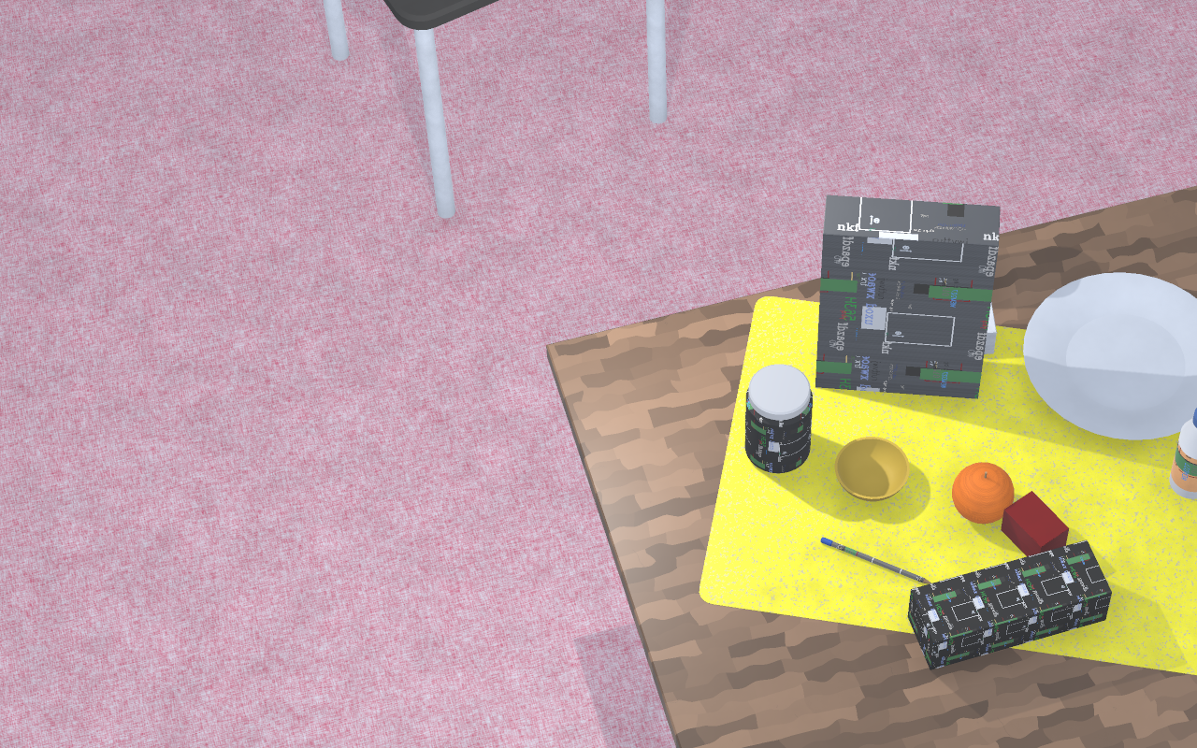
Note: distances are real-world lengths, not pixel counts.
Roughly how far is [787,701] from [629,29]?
5.719 ft

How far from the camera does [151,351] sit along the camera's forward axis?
13.801 ft

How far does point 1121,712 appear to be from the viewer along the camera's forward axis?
3060mm

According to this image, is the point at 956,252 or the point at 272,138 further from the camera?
the point at 272,138

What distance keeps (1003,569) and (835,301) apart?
36.0cm

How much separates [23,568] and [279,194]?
2.472 ft

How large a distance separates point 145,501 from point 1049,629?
4.929ft

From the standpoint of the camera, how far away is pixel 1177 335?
3.343 m

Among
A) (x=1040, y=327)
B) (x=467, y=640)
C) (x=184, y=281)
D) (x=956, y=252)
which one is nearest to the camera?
(x=956, y=252)

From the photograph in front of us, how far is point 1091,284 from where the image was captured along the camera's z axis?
3378 mm

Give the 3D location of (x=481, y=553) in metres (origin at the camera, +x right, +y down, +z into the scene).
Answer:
(-0.168, 0.257, 3.979)

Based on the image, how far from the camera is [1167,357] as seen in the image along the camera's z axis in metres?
3.327

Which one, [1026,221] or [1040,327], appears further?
[1026,221]

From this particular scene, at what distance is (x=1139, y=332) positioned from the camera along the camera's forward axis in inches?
131.87

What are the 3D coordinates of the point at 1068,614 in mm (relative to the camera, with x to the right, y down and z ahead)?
(521, 267, 3088)

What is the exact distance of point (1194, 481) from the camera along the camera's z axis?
3.186 metres

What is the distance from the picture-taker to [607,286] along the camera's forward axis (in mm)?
4248
